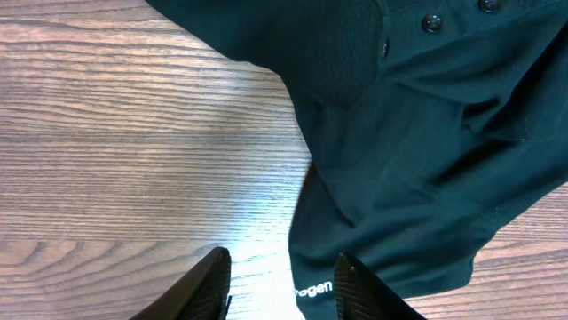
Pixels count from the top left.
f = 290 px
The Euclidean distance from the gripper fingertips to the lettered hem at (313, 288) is 16.1 cm.
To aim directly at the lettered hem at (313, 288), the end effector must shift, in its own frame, down.
